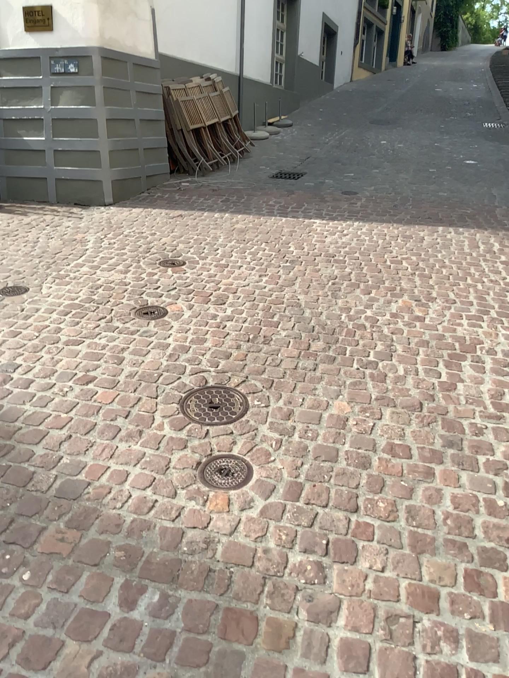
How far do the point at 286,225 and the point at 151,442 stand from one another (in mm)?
3147

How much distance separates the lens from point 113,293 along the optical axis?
341 centimetres

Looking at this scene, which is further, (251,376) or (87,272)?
(87,272)

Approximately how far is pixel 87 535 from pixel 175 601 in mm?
383

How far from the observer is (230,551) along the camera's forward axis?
1.76 m

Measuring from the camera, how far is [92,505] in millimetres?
1901

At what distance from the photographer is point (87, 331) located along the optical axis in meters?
2.97

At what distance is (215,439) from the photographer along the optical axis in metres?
2.24

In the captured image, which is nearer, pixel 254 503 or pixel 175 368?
pixel 254 503

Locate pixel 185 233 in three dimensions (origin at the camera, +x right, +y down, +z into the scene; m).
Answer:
(-0.56, -0.82, 4.68)

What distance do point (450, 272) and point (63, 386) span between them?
2.71 metres

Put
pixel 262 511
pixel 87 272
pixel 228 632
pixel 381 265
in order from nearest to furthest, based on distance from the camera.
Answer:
pixel 228 632 < pixel 262 511 < pixel 87 272 < pixel 381 265

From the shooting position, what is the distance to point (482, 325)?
3189 mm

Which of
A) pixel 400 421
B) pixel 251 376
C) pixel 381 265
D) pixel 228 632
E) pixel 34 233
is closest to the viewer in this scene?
pixel 228 632

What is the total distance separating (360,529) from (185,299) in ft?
6.27

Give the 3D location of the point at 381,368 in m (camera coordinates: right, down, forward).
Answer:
(0.63, 0.18, 2.76)

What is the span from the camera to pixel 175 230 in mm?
4746

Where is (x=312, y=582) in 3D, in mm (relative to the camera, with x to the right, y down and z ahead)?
(176, 743, 1667)

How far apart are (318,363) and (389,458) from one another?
28.8 inches

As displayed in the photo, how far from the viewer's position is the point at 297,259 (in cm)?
409

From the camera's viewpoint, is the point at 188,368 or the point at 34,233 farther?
the point at 34,233

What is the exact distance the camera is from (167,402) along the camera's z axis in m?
2.45

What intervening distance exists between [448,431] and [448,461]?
0.62ft
